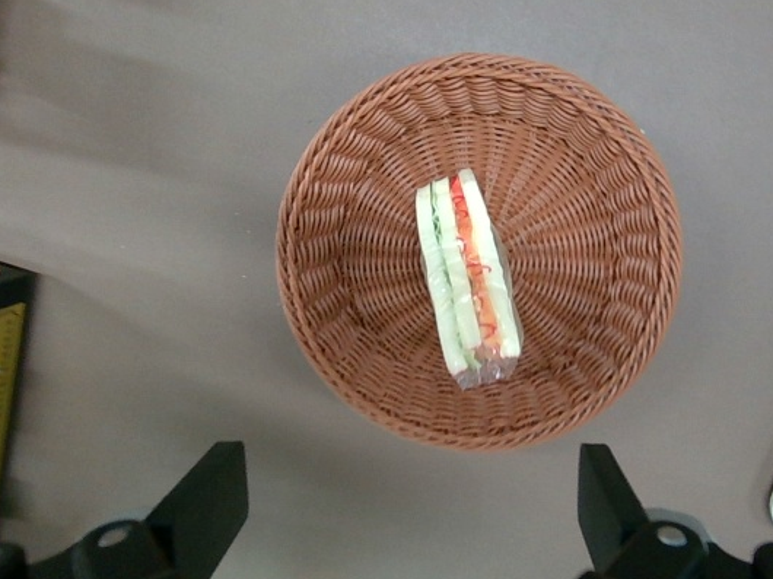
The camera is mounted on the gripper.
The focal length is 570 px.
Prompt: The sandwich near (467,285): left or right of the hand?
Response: right

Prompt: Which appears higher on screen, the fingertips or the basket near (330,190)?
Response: the basket near (330,190)

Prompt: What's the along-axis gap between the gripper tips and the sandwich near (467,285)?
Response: 20.4 cm

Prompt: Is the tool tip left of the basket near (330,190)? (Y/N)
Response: N

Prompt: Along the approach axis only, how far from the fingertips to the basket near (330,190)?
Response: 27.4 cm

